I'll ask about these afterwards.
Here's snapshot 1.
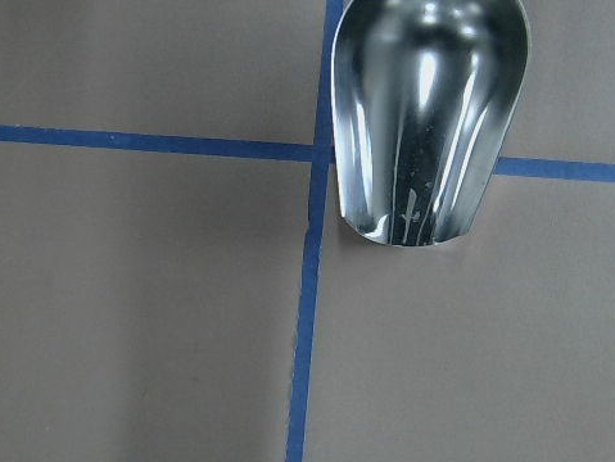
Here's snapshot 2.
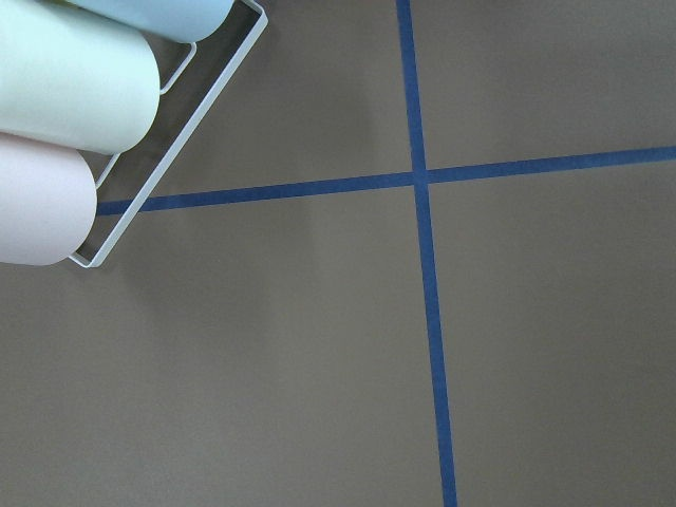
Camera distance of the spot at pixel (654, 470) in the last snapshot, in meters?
approx. 0.35 meters

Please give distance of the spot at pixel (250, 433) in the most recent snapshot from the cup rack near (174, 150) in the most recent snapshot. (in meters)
approx. 0.21 meters

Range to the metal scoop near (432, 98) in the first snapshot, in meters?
approx. 0.31 meters

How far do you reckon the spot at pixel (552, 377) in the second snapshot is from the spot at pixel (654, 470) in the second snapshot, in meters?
approx. 0.10 meters

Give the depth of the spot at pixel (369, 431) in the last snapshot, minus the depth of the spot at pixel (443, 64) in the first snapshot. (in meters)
0.05 meters

